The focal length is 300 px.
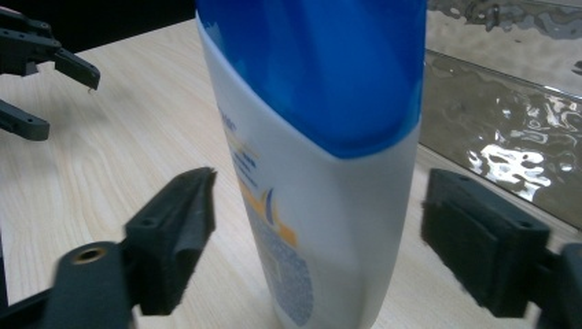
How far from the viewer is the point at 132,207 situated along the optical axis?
0.219 metres

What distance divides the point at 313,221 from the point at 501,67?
1.112ft

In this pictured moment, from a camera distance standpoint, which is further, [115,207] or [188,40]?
[188,40]

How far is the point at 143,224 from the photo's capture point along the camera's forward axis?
6.6cm

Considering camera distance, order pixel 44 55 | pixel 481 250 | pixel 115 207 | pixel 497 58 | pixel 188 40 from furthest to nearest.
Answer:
pixel 188 40
pixel 497 58
pixel 44 55
pixel 115 207
pixel 481 250

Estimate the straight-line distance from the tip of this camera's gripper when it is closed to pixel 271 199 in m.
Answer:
0.043

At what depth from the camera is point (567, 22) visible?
0.256m

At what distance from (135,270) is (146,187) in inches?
7.35

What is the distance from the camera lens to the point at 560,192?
17.3 cm

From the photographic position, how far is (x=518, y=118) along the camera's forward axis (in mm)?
171

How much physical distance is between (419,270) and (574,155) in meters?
0.102

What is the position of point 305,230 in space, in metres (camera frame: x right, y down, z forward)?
(0.003, 0.016, 0.070)

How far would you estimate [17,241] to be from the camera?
20.4 centimetres

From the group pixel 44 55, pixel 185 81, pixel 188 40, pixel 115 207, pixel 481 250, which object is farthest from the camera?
pixel 188 40

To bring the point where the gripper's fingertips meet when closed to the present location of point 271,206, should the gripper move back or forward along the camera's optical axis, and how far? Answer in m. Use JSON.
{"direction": "back", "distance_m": 0.039}

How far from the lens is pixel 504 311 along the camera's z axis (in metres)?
0.071

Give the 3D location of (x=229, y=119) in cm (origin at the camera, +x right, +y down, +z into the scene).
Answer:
(-1.3, -1.0, 6.6)

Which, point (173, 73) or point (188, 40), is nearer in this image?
point (173, 73)

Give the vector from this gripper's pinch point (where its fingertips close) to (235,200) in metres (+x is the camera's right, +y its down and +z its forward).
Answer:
(-0.049, 0.020, 0.105)

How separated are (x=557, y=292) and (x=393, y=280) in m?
0.112

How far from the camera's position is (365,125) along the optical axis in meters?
0.049

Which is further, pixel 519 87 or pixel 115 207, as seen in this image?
pixel 115 207

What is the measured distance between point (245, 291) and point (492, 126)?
0.180m

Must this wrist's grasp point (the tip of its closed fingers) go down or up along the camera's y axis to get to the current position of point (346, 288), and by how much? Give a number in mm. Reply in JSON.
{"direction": "down", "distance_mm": 27}

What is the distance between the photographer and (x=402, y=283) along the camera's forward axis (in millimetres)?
164

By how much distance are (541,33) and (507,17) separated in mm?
33

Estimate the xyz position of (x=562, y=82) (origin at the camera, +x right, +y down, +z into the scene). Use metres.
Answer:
(0.250, -0.075, 0.273)
